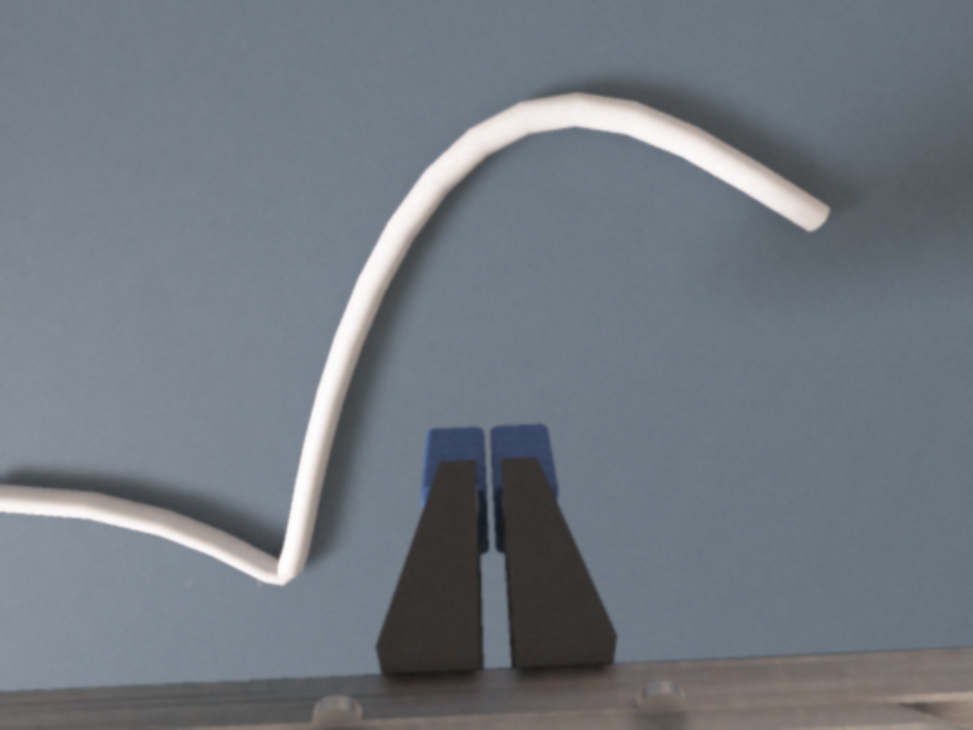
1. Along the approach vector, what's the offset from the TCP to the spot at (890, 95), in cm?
About 5.8cm along the axis.
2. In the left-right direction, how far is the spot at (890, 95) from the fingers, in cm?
It comes to 9.1cm to the right.
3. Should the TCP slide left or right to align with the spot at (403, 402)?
My answer: left.
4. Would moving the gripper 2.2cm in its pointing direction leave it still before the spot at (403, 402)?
Yep
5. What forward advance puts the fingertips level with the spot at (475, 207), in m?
0.052m or so.
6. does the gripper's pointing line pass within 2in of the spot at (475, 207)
Yep
